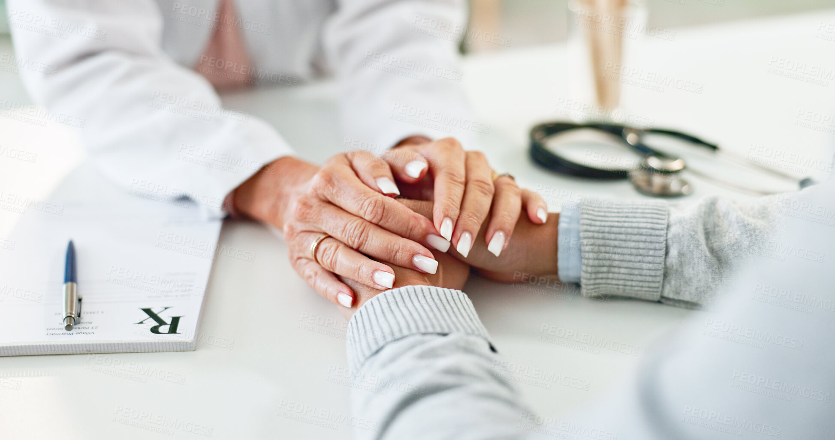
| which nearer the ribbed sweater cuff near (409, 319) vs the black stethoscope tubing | The ribbed sweater cuff |
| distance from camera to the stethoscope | 77.2 centimeters |
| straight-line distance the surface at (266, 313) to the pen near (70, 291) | 14.5 centimeters |
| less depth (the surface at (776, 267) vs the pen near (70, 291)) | The surface at (776, 267) |
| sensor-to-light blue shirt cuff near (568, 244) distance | 64.4 centimeters |
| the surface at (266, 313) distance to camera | 61.4 centimeters |
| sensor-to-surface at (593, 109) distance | 96.0 centimeters |
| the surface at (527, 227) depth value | 66.7 centimeters |
